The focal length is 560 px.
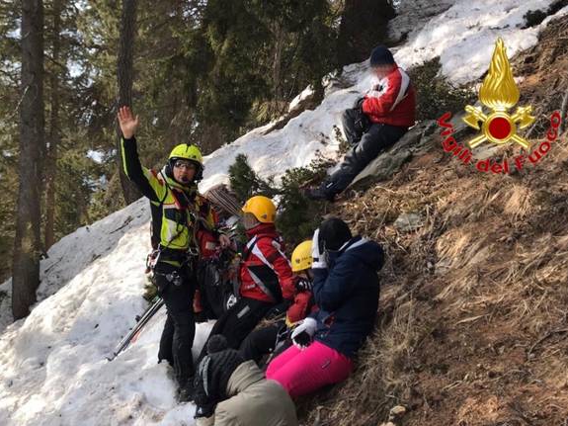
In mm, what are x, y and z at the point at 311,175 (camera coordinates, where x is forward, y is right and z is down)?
(8805, 433, -588)

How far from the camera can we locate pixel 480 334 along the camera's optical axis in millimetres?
4404

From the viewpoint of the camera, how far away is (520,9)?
10.4m

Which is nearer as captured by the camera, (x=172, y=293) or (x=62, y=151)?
(x=172, y=293)

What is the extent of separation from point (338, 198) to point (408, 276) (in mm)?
2315

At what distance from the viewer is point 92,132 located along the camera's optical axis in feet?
59.5

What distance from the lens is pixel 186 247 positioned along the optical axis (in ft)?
21.0

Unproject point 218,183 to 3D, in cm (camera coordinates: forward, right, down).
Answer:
(1042, -121, -55)

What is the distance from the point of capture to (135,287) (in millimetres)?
9506

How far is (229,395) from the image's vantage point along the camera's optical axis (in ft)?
14.0

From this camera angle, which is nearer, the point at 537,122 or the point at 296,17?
the point at 537,122

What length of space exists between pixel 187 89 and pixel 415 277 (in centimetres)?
901

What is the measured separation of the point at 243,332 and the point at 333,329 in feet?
4.99

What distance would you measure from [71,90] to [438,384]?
17506 mm

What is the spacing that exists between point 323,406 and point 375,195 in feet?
10.4

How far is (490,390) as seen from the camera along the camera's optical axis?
12.7 feet

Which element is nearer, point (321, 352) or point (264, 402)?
point (264, 402)

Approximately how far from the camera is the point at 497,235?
5295 mm

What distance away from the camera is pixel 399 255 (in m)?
6.15

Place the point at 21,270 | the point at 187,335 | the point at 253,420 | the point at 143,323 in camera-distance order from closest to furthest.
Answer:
the point at 253,420 → the point at 187,335 → the point at 143,323 → the point at 21,270

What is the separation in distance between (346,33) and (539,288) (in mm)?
10330

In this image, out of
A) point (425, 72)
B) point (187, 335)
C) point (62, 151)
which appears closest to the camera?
point (187, 335)

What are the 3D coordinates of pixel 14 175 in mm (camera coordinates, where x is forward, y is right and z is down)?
(22600, -10836, -1509)
